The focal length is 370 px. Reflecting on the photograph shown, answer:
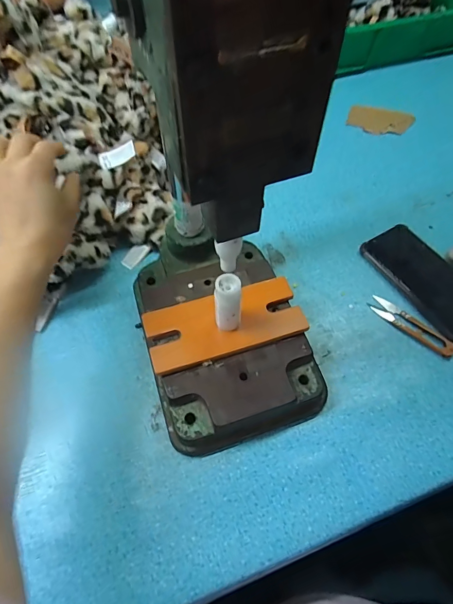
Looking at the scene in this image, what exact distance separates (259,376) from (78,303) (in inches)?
9.57

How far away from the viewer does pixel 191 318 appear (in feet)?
1.282

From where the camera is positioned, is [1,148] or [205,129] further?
[1,148]

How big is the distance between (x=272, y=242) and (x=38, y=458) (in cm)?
36.9

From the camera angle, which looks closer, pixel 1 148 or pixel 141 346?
pixel 1 148

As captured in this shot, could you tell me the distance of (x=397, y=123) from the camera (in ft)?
2.061

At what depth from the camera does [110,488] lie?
0.344 m

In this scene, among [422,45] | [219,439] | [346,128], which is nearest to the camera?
[219,439]

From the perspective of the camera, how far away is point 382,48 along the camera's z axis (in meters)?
0.705

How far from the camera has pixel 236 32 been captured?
0.471 ft

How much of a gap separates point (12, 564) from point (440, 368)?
41.5 cm

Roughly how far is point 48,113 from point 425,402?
542 mm

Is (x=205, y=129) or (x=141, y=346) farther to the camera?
(x=141, y=346)

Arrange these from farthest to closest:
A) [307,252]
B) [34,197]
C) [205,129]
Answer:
[307,252] → [34,197] → [205,129]

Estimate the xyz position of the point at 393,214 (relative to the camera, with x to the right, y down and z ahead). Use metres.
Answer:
(0.242, -0.127, 0.535)

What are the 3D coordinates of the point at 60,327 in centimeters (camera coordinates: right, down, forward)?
(-19.4, 2.9, 43.3)

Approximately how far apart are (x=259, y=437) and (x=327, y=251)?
258mm

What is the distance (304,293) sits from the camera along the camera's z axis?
0.458 meters

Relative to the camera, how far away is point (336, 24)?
157 millimetres

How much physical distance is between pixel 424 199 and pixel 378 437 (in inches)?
14.43

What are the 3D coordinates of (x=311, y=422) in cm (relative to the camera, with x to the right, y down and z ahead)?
(8.7, 12.3, 37.9)

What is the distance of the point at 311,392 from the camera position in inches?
14.38

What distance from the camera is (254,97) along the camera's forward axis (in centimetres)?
17.0
